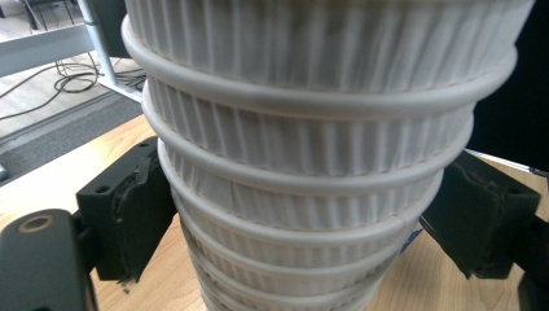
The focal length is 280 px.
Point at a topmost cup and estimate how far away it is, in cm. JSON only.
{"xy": [342, 46], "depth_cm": 3.3}
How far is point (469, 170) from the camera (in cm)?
7.1
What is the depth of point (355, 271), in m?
0.06
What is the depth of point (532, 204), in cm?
6.3
